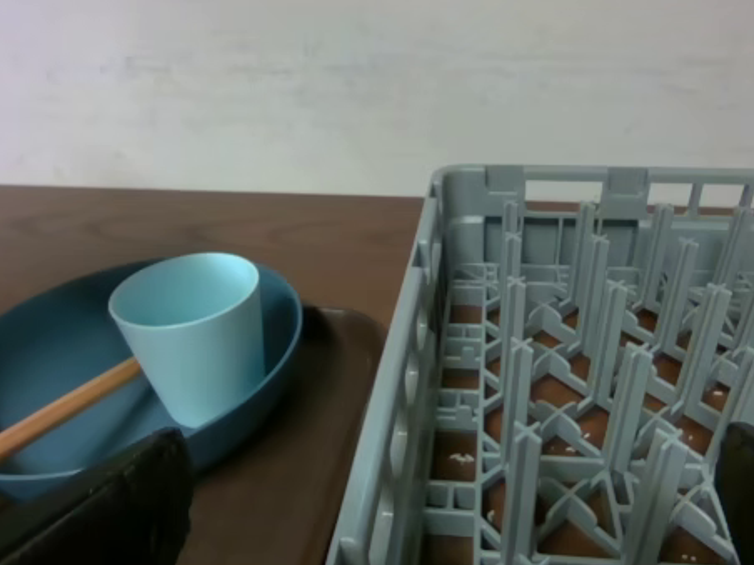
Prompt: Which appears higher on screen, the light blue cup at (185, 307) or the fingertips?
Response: The light blue cup at (185, 307).

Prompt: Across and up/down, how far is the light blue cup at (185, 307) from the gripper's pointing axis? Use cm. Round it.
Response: Left by 15 cm, down by 8 cm.

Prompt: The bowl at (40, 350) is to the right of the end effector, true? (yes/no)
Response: No.

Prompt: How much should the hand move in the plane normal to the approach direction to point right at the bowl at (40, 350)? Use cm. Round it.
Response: Left by 26 cm, down by 12 cm.

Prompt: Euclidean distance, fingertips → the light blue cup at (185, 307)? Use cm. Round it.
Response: roughly 27 cm

